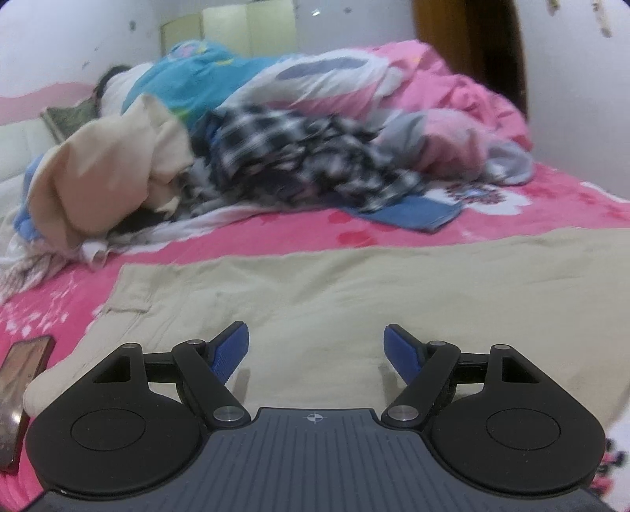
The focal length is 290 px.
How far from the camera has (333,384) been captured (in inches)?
6.12

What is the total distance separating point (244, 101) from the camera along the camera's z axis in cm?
53.9

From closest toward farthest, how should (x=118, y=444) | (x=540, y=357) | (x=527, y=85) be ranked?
(x=118, y=444)
(x=540, y=357)
(x=527, y=85)

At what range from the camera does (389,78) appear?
625 mm

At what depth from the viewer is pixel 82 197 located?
0.34 m

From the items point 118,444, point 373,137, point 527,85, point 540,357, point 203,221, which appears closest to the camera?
point 118,444

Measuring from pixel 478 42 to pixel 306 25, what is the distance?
1633 mm

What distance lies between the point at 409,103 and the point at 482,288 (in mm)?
644

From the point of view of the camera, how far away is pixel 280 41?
172.0 cm

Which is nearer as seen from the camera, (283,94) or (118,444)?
(118,444)

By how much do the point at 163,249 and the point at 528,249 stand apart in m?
0.49

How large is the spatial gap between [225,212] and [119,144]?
0.21 metres

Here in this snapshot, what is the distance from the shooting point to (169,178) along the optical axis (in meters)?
0.45

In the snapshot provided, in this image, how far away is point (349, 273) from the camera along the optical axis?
26.2cm

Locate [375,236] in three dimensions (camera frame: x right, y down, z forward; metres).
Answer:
(0.079, -0.031, 0.388)

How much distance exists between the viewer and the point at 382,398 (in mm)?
143

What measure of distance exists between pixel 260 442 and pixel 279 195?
50.0 cm

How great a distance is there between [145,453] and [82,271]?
460mm

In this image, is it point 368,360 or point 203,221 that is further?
point 203,221

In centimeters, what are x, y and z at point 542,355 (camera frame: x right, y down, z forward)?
(14.6, 6.2, 14.1)

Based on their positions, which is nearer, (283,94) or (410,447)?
(410,447)

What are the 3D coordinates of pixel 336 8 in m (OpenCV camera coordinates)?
(0.181, -2.202, 1.889)

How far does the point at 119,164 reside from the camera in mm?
353
